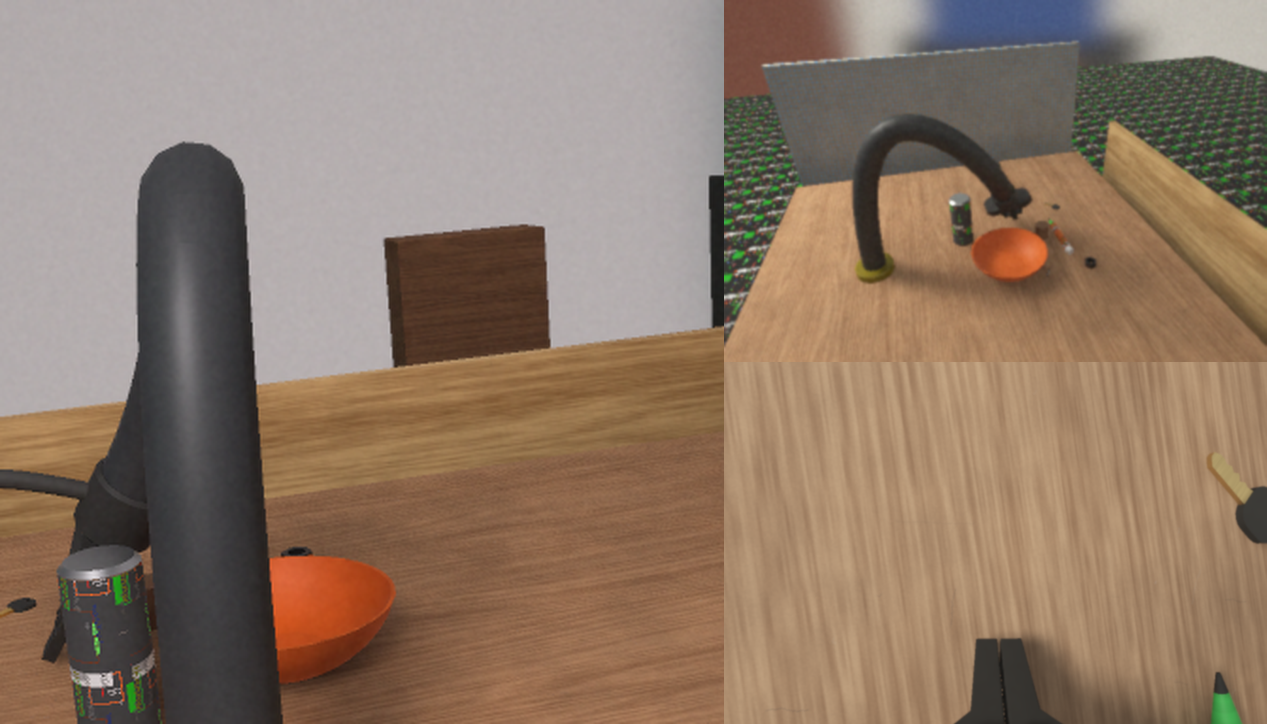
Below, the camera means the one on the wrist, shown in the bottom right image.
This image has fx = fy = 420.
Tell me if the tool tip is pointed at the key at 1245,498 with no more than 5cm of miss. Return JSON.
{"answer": false}

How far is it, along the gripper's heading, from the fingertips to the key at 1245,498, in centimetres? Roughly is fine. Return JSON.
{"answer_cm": 6}

